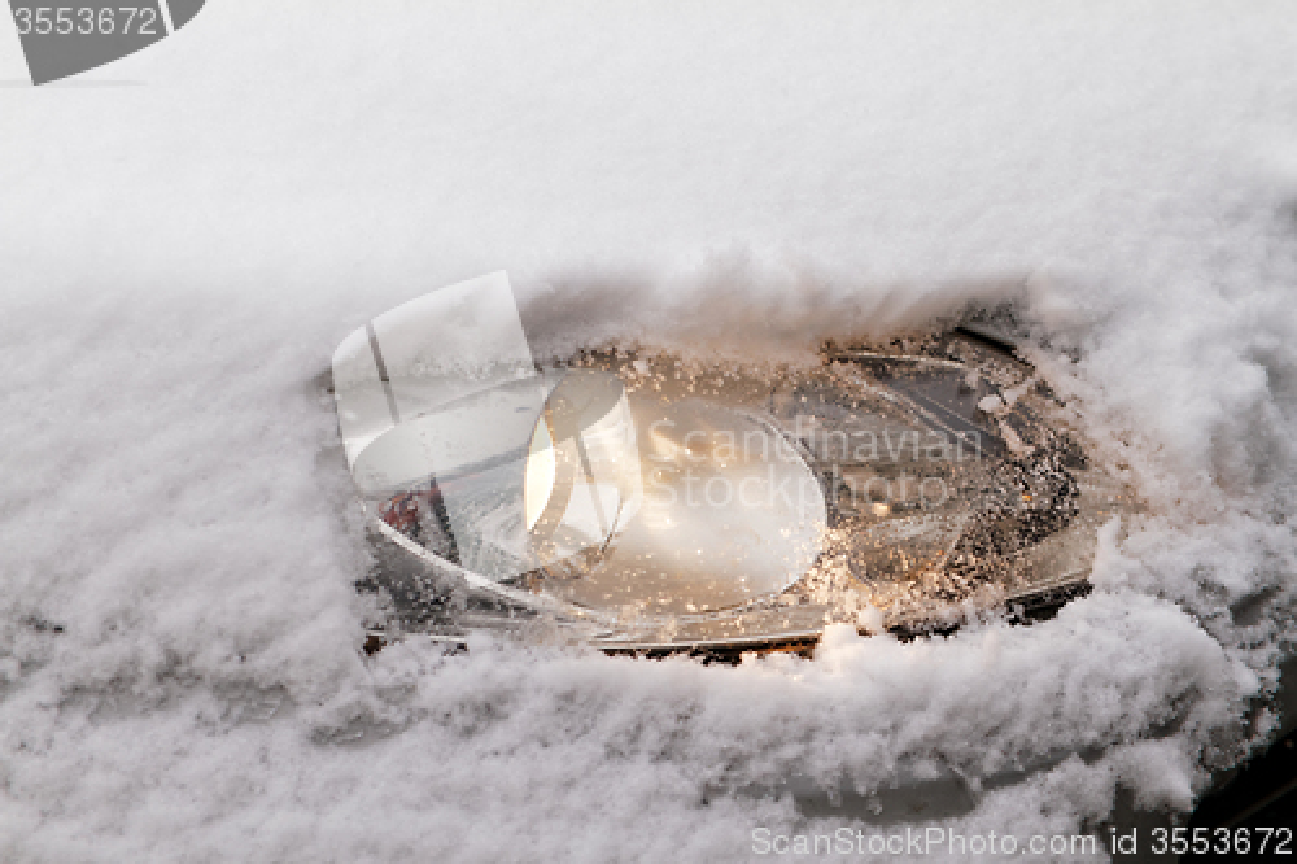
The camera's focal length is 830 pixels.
What depth does the camera see the clear plastic lens cover at? No need to be exact. 476 mm
which is deeper the point at [1272, 84] or the point at [307, 509] The point at [1272, 84]
Looking at this photo, what's the depth of the point at [1005, 494]? No need to be exact. 467 mm
Estimate how far the point at [307, 509] lies from the clear plastic lens cover at pixel [709, 481] in the physical scene. No need to be exact. 218 mm
